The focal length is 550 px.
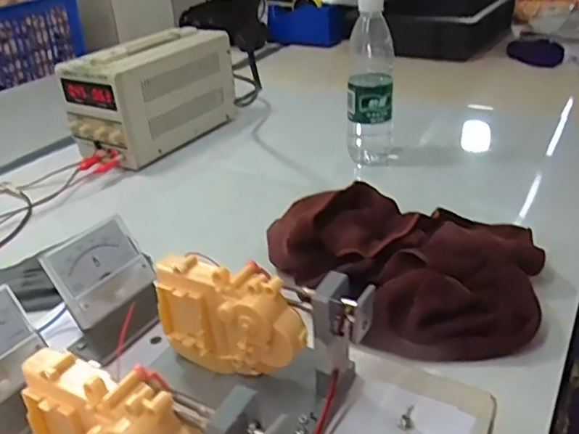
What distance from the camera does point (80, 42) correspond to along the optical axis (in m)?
2.146

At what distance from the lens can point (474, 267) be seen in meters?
0.492

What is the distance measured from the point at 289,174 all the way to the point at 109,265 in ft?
1.381

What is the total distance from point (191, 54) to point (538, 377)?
0.662m

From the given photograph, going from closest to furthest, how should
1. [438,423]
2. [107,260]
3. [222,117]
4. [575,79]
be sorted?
[438,423] < [107,260] < [222,117] < [575,79]

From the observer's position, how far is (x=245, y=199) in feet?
2.406

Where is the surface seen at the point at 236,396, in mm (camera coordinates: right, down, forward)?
(-23, 77, 237)

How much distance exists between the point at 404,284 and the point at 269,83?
0.974 meters

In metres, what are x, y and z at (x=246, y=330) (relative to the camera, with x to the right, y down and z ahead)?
(-0.024, 0.062, 0.300)

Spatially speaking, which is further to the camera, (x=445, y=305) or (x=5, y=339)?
(x=445, y=305)

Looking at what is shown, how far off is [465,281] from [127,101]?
1.696 ft

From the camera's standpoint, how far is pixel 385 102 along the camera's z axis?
732 millimetres

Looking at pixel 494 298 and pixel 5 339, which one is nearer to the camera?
pixel 5 339

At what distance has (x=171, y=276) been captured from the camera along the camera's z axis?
325 mm

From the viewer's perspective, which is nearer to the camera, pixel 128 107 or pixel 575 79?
pixel 128 107

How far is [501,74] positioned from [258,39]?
62.9 cm

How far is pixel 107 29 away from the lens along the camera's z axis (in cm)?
250.7

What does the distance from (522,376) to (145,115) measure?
23.64 inches

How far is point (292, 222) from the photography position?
20.10 inches

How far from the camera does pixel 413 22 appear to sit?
4.453 feet

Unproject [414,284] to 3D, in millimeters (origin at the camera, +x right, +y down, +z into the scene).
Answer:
(110, 59, 484)

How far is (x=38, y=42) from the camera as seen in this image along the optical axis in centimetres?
199.7

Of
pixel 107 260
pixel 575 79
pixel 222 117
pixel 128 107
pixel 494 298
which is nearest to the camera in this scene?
pixel 107 260
